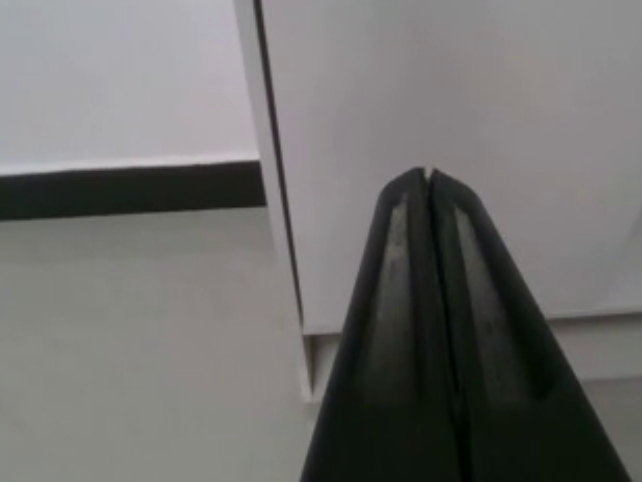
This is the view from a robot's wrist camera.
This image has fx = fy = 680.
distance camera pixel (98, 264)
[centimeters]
62.4 cm

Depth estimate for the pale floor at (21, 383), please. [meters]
0.569 m

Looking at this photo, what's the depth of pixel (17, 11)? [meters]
0.506 m

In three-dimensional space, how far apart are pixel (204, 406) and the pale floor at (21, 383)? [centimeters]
15.2 cm

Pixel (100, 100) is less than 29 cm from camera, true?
No

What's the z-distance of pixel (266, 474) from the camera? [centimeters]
51.9 cm

